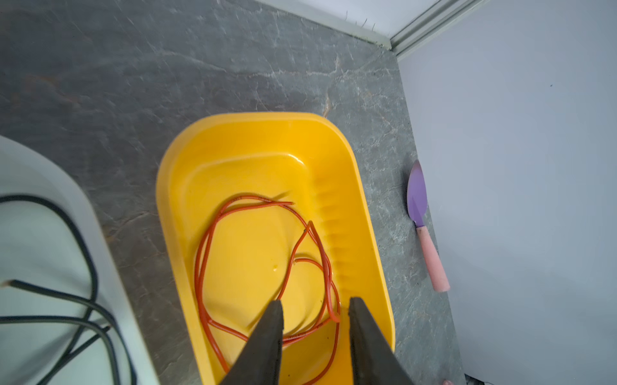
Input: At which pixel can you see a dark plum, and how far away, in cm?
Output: I don't see any dark plum in this image.
